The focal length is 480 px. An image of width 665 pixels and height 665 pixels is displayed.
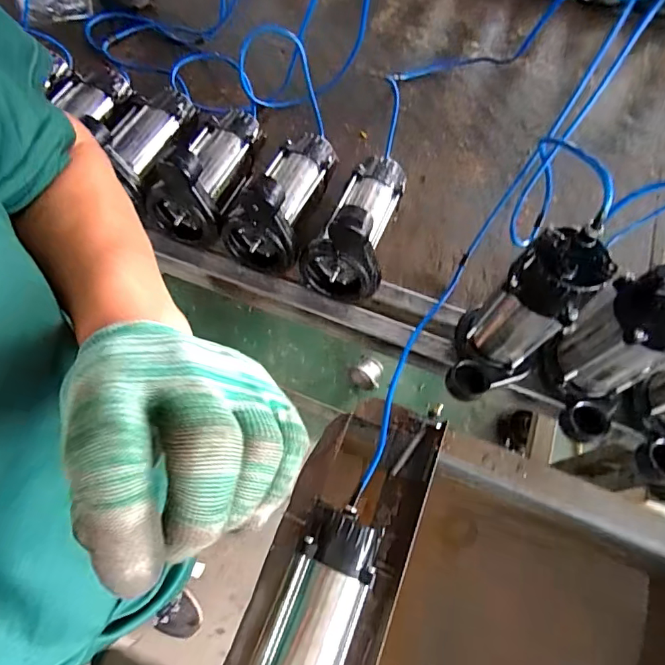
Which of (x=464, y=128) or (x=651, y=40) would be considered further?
(x=651, y=40)

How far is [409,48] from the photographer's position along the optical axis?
3.575 ft

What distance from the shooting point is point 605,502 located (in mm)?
670

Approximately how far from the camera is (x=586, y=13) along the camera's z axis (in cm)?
117.1

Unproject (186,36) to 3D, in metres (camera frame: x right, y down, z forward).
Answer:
(-0.295, -0.597, 0.961)

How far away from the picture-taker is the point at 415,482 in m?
0.640

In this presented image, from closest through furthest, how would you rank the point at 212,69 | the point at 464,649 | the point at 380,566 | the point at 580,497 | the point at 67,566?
the point at 67,566, the point at 380,566, the point at 580,497, the point at 464,649, the point at 212,69

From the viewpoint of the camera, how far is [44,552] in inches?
11.65

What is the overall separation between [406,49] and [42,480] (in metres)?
1.127

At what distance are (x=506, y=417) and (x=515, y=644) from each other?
2.606 ft

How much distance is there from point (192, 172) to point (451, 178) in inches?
19.35

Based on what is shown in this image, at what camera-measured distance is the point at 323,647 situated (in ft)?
1.588

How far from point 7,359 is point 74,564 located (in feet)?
0.613

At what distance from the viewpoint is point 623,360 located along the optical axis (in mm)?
614

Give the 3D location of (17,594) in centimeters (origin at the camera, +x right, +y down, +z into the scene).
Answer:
(-19.1, 15.9, 27.7)

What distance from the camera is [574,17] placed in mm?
1177

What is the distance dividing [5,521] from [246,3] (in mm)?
1214

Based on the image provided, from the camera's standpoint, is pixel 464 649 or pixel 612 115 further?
pixel 612 115

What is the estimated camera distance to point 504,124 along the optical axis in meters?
0.973

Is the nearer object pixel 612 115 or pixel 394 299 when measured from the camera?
pixel 394 299

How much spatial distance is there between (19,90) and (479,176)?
0.787 metres

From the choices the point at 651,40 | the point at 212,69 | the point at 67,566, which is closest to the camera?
the point at 67,566

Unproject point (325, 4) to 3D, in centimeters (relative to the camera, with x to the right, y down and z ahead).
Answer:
(-2.0, -77.7, 115.4)
